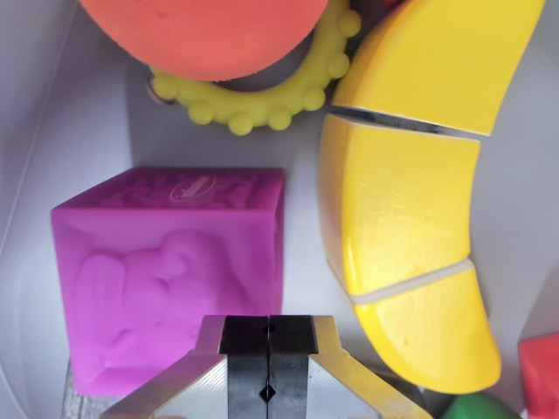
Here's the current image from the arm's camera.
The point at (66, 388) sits 14.8 cm from the camera.
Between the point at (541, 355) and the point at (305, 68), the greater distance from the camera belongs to the point at (541, 355).
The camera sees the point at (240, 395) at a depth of 9.6 cm.
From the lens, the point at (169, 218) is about 10.8 cm away.
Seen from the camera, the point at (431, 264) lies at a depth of 13.0 cm.
